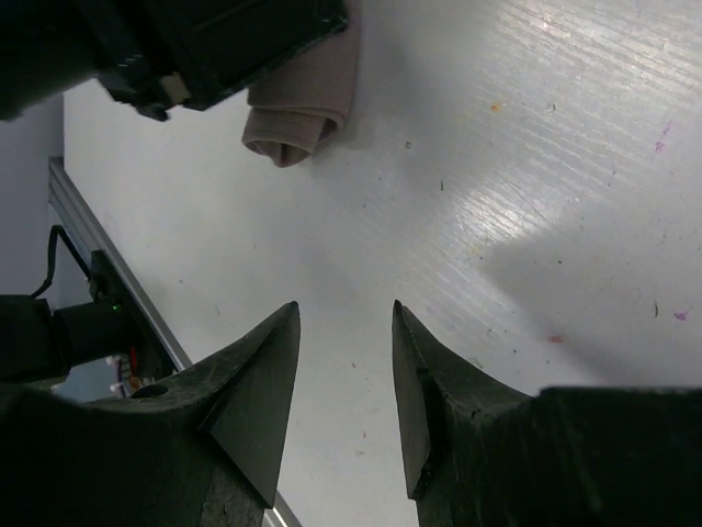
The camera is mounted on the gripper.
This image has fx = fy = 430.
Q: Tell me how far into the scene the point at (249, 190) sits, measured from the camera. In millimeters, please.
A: Roughly 290 mm
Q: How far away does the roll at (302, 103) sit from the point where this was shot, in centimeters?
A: Roughly 19.7 cm
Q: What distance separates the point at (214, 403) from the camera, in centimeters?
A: Roughly 6.9 cm
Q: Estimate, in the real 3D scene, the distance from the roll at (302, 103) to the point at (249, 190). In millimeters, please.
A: Roughly 107 mm
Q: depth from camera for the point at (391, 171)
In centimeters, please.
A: Roughly 20.7 cm
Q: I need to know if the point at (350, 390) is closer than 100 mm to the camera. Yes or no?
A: No
